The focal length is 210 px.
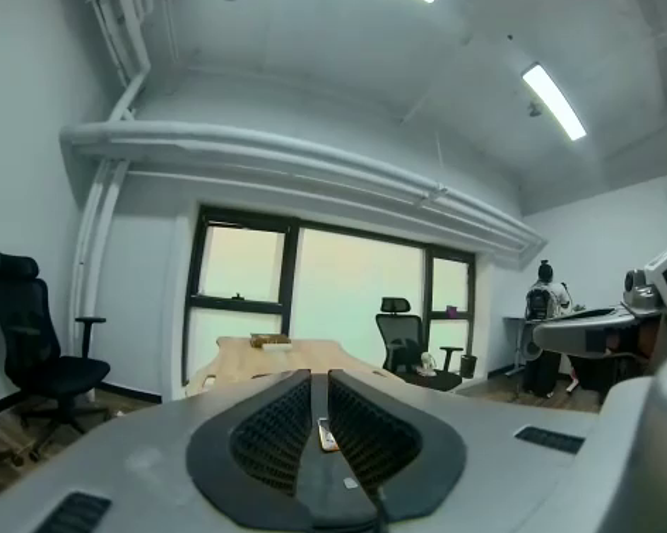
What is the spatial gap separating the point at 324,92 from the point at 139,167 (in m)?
1.843

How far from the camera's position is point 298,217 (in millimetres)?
1948

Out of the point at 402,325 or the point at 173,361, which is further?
the point at 402,325

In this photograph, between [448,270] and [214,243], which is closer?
[214,243]

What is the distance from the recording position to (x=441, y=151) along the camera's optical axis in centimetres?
223.3

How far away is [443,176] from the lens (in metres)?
2.170

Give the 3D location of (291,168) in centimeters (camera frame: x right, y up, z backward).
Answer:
(-29.6, 71.2, -145.1)

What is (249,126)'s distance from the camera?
149.9cm

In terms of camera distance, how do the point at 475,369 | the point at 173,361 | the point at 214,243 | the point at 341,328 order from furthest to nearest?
the point at 475,369
the point at 341,328
the point at 214,243
the point at 173,361

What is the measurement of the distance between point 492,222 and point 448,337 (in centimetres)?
145.1

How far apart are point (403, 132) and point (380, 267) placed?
1.511 m

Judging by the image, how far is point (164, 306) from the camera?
131.0cm

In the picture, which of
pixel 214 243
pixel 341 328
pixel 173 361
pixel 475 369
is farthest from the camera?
pixel 475 369

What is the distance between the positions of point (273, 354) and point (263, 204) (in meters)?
1.207

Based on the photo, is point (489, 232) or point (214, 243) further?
point (489, 232)

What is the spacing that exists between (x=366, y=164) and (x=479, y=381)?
2.826 metres

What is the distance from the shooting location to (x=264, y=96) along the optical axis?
1572 mm

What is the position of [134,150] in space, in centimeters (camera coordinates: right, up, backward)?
(-139.3, 83.7, -104.4)

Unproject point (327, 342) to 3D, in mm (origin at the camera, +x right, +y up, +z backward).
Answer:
(-38, -502, -1352)

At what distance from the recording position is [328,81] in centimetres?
175.4

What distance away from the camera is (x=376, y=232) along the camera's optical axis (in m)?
2.264

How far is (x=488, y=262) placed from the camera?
2.528m

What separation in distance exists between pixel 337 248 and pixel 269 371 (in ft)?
4.959
